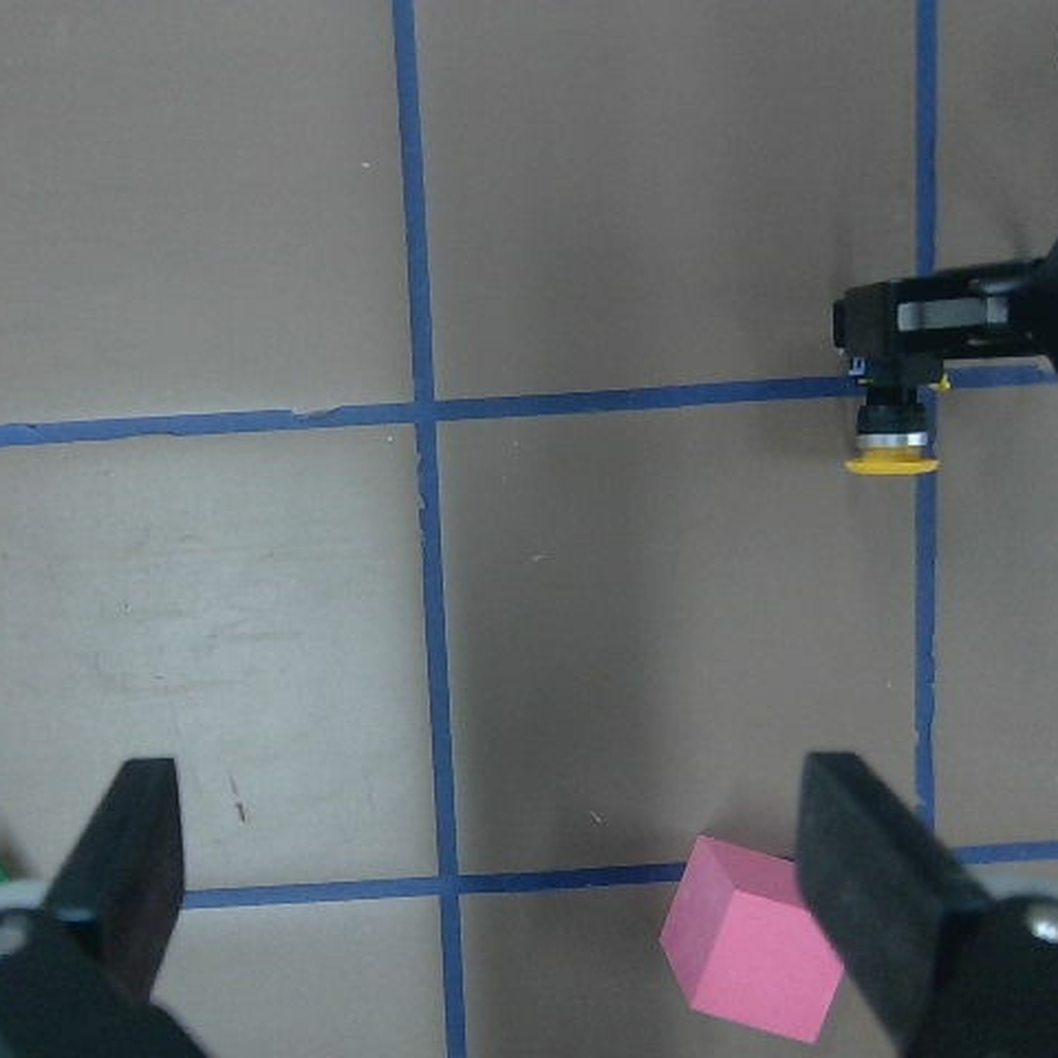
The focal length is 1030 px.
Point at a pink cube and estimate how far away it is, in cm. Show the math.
Pixel: (752, 957)
Edge pixels: (730, 1018), (783, 859)
Span in pixels = √((783 - 730)² + (1018 - 859)²) = 168 px
True span ≈ 7.9 cm
Distance = focal length · true span / span in pixels = 1030 · 7.9 / 168 = 48.4 cm
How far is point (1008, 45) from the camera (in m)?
0.47
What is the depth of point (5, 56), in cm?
47.4
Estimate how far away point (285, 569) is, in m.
0.50
